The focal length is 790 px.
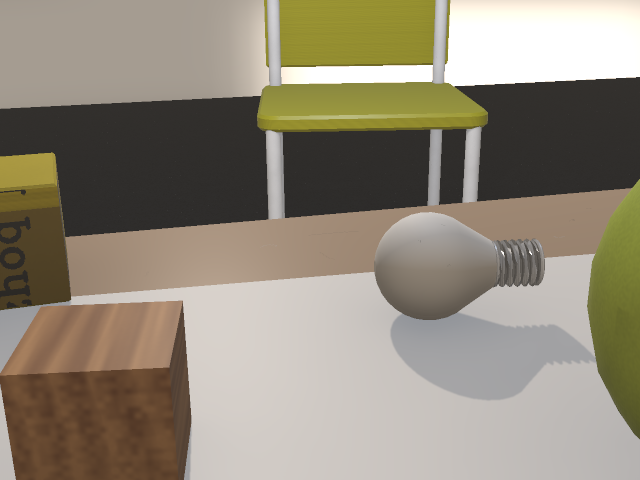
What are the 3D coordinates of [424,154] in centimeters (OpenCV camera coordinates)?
(41.7, -34.2, 314.5)

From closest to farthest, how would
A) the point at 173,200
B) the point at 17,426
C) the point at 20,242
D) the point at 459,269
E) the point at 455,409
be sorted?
1. the point at 17,426
2. the point at 455,409
3. the point at 459,269
4. the point at 20,242
5. the point at 173,200

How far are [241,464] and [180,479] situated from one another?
1.5cm

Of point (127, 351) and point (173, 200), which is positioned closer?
point (127, 351)

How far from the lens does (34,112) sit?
4.128m

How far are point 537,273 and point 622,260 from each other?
3.32 inches

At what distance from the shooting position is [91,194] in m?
2.644

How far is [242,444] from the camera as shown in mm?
170

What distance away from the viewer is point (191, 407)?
0.184 meters

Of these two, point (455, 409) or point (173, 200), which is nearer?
point (455, 409)

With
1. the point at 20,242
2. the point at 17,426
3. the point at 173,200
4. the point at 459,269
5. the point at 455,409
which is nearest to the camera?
the point at 17,426

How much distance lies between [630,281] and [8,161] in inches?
7.87

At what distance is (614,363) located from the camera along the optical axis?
0.141 metres

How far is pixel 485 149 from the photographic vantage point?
3.217 meters

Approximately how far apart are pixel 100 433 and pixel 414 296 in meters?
0.098

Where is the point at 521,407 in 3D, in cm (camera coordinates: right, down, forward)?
(4.7, 3.9, 18.3)

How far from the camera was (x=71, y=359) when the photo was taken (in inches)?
5.69

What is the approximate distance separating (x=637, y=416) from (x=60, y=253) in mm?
168

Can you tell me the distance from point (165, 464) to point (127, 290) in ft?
0.370

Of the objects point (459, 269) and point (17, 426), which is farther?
point (459, 269)

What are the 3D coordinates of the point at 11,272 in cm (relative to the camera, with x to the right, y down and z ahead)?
(-9.2, 1.0, 23.4)

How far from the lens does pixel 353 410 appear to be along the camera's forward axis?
0.183 m

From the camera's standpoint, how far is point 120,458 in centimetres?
14.7
